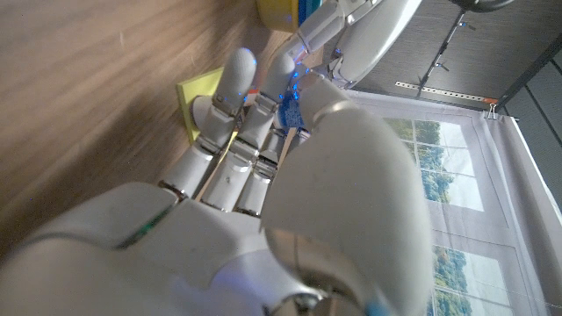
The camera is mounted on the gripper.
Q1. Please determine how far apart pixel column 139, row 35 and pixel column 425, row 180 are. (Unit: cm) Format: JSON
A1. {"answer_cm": 91.1}

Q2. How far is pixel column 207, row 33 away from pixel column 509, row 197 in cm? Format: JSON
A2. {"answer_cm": 103.7}

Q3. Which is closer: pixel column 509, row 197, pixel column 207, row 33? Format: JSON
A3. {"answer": "pixel column 207, row 33"}

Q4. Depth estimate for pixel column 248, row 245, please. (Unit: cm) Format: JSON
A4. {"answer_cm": 6.3}

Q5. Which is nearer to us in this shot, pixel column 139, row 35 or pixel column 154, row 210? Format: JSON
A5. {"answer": "pixel column 154, row 210"}

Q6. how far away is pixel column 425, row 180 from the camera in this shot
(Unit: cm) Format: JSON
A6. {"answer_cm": 76.0}

